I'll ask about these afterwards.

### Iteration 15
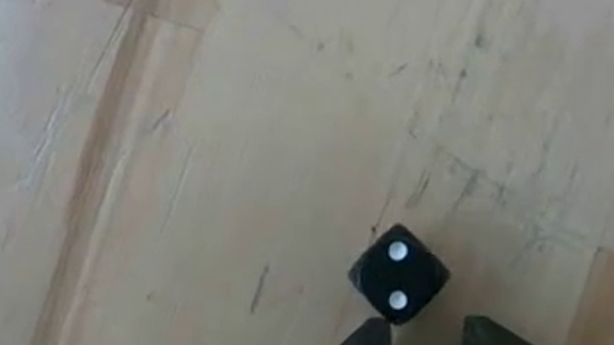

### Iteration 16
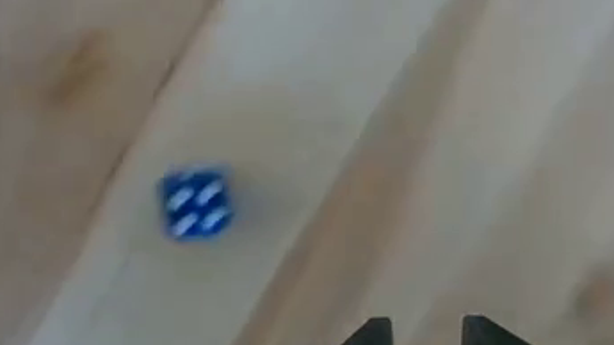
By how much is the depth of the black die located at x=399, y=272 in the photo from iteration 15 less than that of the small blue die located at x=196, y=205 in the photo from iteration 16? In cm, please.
3.4cm
